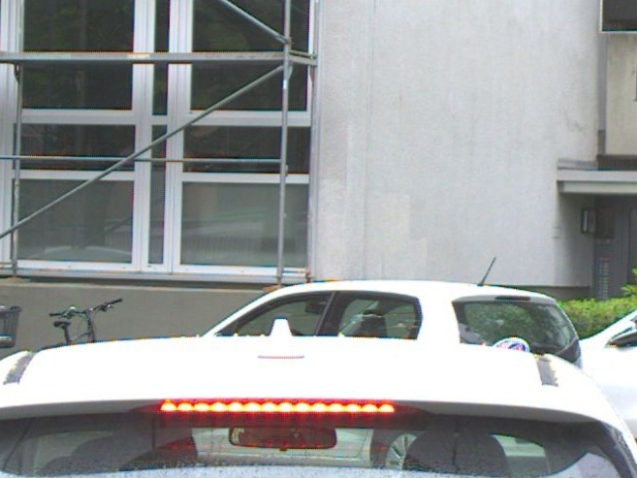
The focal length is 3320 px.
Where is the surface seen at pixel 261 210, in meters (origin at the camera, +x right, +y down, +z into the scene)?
(-0.54, -0.26, 31.87)

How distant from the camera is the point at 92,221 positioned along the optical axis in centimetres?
3216

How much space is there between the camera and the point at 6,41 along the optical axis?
32675mm

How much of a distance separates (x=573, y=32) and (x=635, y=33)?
6.69 feet

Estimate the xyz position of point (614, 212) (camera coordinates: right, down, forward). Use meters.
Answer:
(3.37, -0.30, 37.97)

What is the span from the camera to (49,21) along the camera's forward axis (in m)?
32.4

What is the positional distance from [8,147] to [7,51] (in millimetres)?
1266

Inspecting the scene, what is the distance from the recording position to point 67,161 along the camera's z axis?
122ft

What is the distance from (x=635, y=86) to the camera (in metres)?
38.4

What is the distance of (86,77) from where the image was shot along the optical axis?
37759mm

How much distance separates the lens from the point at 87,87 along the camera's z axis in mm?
37780

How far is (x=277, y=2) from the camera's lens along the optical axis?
1454 inches

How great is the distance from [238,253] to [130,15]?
24.5 ft

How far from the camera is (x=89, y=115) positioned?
32.4 metres

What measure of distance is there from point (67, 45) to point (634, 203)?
676cm

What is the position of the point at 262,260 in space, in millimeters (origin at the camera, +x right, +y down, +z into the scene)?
(-538, 199, 31709)
